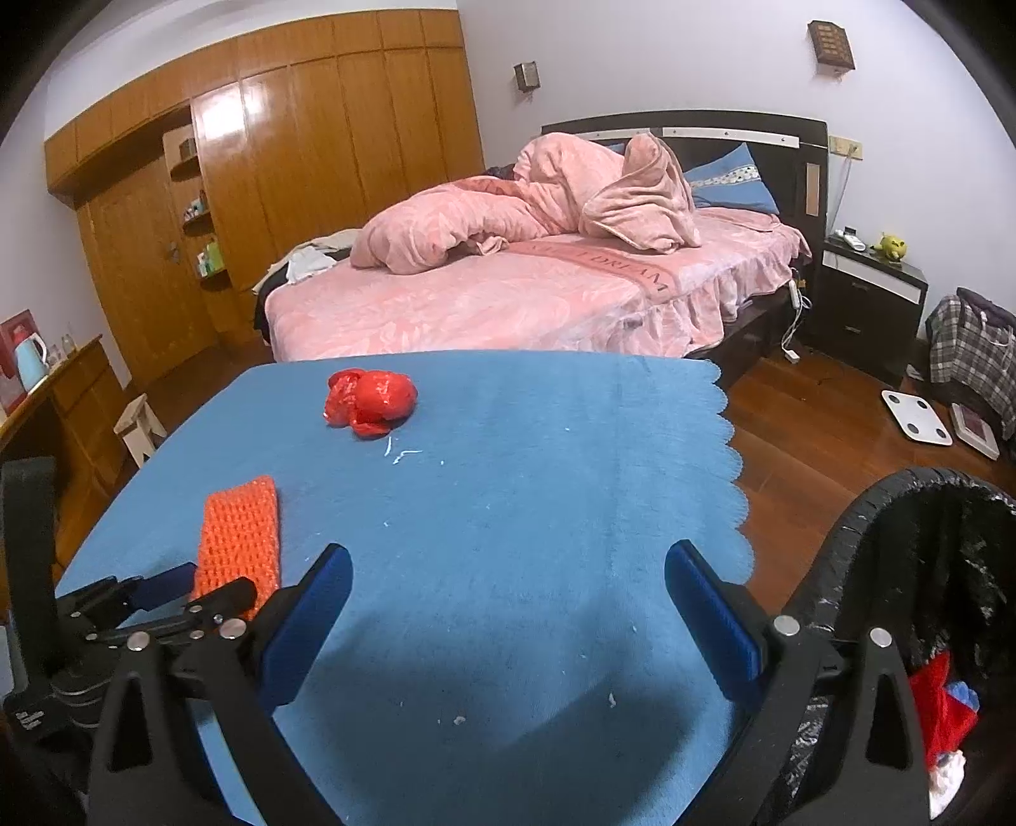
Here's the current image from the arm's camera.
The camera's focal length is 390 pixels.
- From what you can see, is the red glove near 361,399 narrow enough to fit between fingers opened to 80 millimeters?
= Yes
- The red glove is the target. Does the blue table cover near 509,666 need to go farther from the camera or closer to it to reach it? Answer with one word.
= farther
